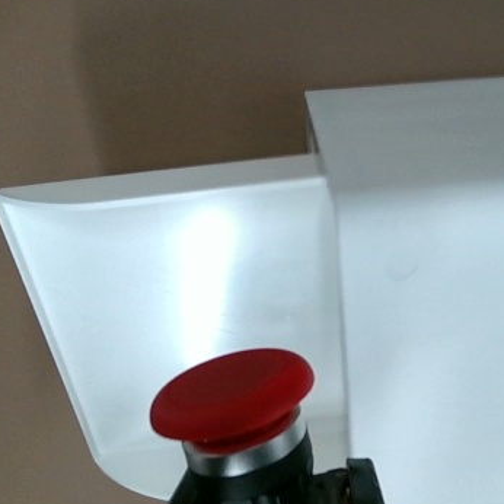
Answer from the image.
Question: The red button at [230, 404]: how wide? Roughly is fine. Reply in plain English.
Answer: The red button at [230, 404]: about 38 mm.

